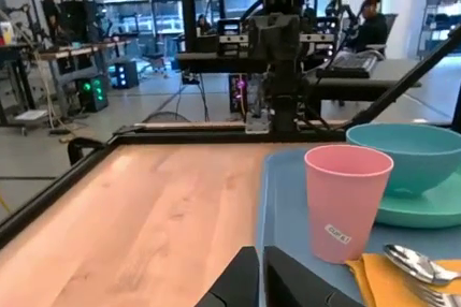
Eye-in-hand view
* **the cup near (344, 202) width across:** 2.6 inches
* **the cup near (344, 202) camera distance:** 12.8 inches
* **the cup near (344, 202) length:** 4.7 inches
